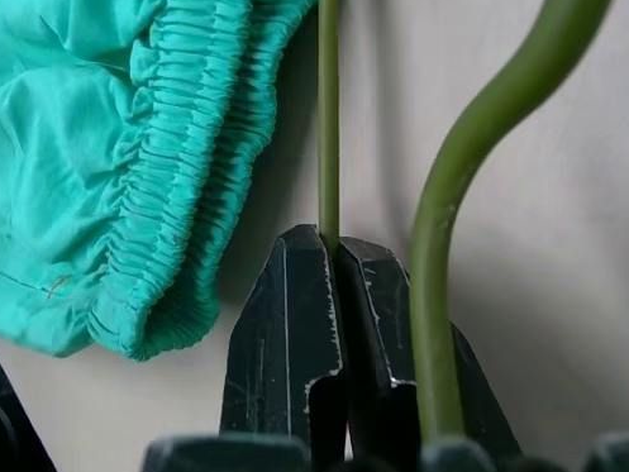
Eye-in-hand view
Measured in 3D, the distance from the spot at pixel [205, 41] to the spot at pixel [85, 329] is 7.2 cm.
From the lens, the spot at pixel [616, 139] is about 8.4 cm away.
From the viewpoint of this photo, the spot at pixel [85, 329] is 11.6 cm away.
The spot at pixel [466, 252] appears at a camera distance of 9.7 cm.
The scene depth at the spot at pixel [209, 296] is 10.9 cm.
